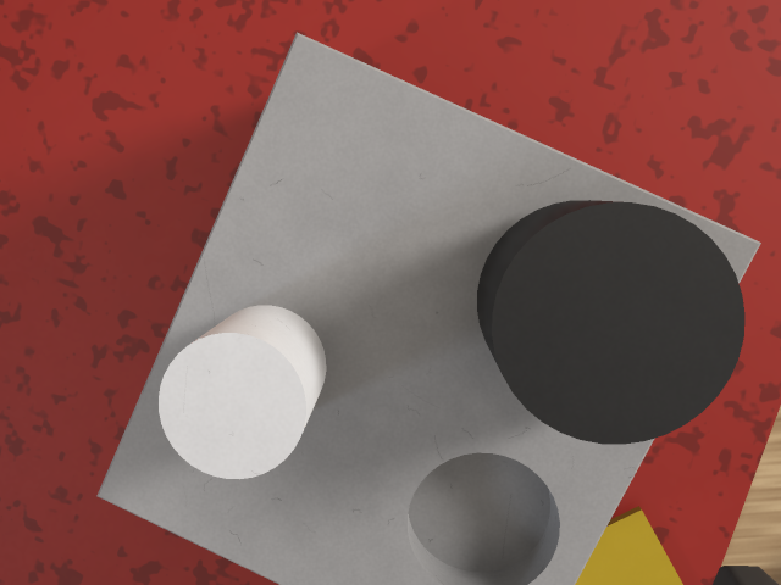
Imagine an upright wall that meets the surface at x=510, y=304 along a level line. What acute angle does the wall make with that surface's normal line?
about 0 degrees
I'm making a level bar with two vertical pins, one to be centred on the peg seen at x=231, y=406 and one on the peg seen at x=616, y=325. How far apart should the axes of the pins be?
about 6.6 cm
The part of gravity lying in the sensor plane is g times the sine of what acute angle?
about 7 degrees
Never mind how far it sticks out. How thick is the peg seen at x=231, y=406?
about 2.6 cm
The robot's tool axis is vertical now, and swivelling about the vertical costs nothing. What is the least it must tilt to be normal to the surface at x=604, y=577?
about 0 degrees
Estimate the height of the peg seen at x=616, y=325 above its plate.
about 3.1 cm
